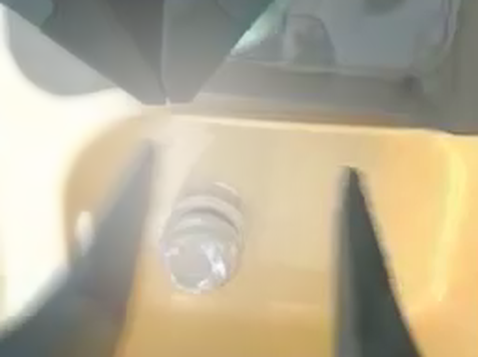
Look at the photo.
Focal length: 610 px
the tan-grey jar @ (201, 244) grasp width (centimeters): 4
